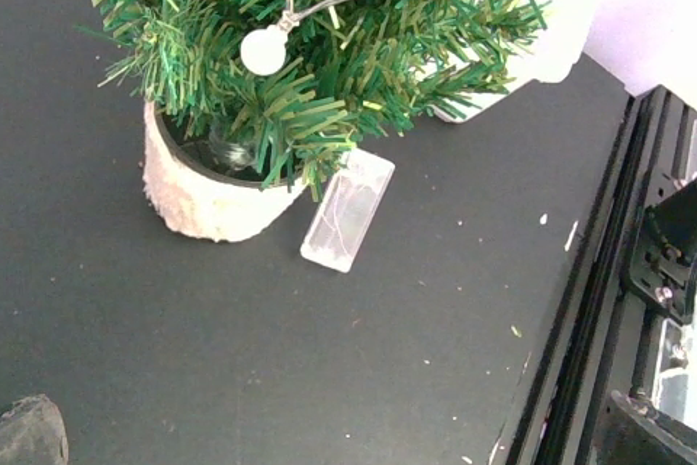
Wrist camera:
**Question:** What's the grasp width for the white ball?
**Answer:** roughly 1.5 cm

**Question:** Which is farther out, the white ball or the white pot near (201, 202)?
**Answer:** the white pot

